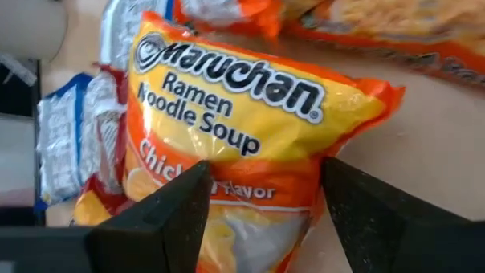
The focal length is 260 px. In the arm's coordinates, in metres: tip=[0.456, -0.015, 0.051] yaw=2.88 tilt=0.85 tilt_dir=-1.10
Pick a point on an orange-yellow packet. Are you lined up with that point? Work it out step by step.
Orange-yellow packet: at (242, 144)
Going straight down, the gripper lands at: (266, 173)
Offset right in the image: about -0.001 m
Offset up in the image: about 0.010 m
Image right, in the arm's axes = (cos(yaw), sin(yaw)) = (cos(2.88), sin(2.88)) = (-0.966, 0.259)
Image up, in the arm's axes = (-sin(yaw), cos(yaw)) = (-0.259, -0.966)
Move = offset right * image right + offset up * image up = -0.001 * (-0.966, 0.259) + 0.010 * (-0.259, -0.966) = (-0.002, -0.010) m
Target = tip + move = (0.456, -0.015) + (-0.002, -0.010) = (0.454, -0.025) m
Distance to move = sqrt((-0.002)^2 + (-0.010)^2) = 0.010 m
Lined up (within 0.02 m)? 0.010 < 0.02, so yes
